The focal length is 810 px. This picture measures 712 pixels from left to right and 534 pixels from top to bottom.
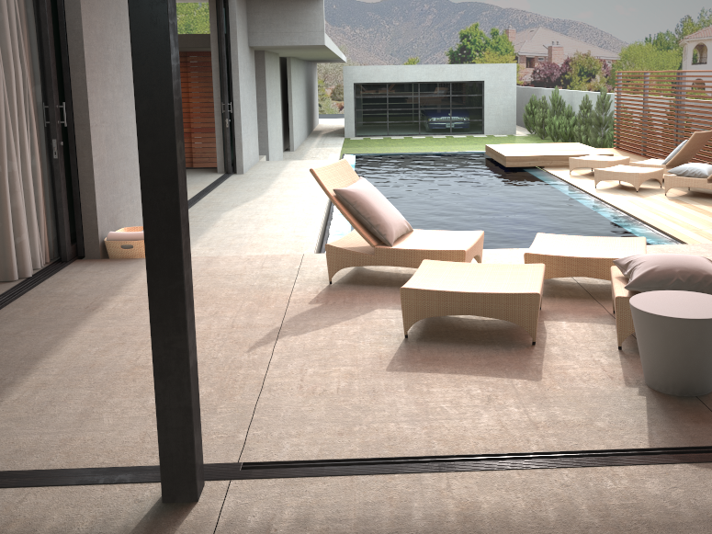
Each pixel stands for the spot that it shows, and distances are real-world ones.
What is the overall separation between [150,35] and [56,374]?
7.49ft

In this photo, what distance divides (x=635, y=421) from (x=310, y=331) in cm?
199

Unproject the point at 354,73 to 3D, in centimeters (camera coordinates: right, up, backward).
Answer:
(-7, 750, -3117)

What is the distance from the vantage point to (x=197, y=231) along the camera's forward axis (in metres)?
9.56

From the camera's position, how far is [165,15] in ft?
8.29

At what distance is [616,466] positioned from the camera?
119 inches

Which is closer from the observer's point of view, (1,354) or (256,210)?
(1,354)

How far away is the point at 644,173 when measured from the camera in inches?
458

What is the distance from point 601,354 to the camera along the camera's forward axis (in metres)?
4.25

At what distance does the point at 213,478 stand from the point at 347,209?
2.98 meters

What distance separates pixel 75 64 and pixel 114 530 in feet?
15.4

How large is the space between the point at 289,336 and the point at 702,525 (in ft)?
8.49

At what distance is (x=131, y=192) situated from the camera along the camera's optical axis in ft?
25.4

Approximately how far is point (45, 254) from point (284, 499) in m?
4.42

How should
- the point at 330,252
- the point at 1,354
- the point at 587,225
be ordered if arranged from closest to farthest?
the point at 1,354 → the point at 330,252 → the point at 587,225

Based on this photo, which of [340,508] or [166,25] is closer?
[166,25]

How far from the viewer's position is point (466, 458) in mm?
3136

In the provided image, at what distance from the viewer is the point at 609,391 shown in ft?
12.4

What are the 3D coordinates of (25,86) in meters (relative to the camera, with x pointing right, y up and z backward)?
(-2.50, 1.37, -6.19)

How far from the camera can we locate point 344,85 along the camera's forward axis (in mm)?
31297

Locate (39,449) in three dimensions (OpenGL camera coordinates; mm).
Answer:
(-1271, -732, -3402)

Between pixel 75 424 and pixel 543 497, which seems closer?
pixel 543 497

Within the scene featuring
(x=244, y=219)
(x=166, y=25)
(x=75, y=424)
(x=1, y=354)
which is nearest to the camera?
(x=166, y=25)
